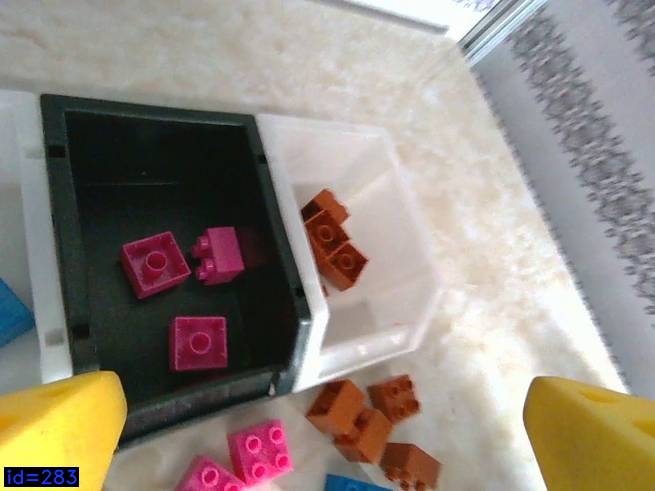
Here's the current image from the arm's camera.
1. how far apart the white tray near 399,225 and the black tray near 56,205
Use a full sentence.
Going straight from the white tray near 399,225 to the black tray near 56,205 covers 0.231 metres.
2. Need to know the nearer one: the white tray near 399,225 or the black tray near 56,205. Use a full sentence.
From the camera's viewpoint, the closer of the white tray near 399,225 and the black tray near 56,205 is the black tray.
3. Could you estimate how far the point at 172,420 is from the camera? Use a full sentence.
From the lens, the point at 172,420 is about 0.218 metres away.
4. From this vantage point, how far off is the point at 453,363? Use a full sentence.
Looking through the camera, the point at 453,363 is about 0.388 metres away.
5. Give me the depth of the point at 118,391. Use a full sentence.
The point at 118,391 appears at a camera distance of 0.093 metres.
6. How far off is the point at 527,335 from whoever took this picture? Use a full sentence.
The depth at the point at 527,335 is 0.465 metres.
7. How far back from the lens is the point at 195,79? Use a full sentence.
In camera coordinates, the point at 195,79 has a depth of 0.352 metres.
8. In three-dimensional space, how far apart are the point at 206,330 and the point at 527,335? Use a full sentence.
Between the point at 206,330 and the point at 527,335, the distance is 0.380 metres.
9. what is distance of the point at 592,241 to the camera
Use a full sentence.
The point at 592,241 lies at roughly 0.609 metres from the camera.
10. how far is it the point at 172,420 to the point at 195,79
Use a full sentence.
The straight-line distance between the point at 172,420 and the point at 195,79 is 0.279 metres.
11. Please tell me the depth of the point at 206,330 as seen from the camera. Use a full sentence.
From the lens, the point at 206,330 is about 0.255 metres away.
